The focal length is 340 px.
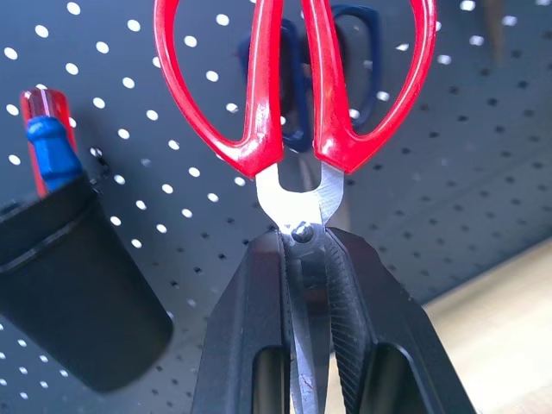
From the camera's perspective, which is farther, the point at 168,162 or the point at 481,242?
the point at 481,242

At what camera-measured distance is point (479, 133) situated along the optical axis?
0.258 meters

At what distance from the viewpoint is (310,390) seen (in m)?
0.100

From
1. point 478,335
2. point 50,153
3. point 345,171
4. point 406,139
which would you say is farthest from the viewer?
point 478,335

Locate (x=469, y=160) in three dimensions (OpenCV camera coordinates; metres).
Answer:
(0.153, -0.039, 0.268)

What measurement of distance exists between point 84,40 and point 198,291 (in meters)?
0.195

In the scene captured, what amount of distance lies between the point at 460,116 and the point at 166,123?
0.211m

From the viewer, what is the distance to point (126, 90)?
0.693 feet

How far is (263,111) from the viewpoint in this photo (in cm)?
9.7

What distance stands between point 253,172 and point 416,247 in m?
0.240

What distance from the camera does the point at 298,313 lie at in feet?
0.325

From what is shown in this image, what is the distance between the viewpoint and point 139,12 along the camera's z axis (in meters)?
0.195

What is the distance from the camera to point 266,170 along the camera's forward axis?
0.327ft

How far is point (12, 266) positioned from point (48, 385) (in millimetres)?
218

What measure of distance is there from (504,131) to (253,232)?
21.0 cm

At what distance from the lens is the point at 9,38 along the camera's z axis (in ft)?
0.643

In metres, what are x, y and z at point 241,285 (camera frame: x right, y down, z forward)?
(-0.008, 0.016, 0.072)

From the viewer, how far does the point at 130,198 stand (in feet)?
0.785

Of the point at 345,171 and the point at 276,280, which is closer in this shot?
the point at 276,280

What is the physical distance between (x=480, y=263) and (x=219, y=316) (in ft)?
1.049

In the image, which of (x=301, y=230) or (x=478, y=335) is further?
(x=478, y=335)

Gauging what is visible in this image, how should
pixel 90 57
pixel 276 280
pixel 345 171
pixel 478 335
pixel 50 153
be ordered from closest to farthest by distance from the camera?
pixel 276 280 < pixel 345 171 < pixel 50 153 < pixel 90 57 < pixel 478 335

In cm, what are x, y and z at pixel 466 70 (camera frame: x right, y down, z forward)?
(13.3, -9.8, 23.5)
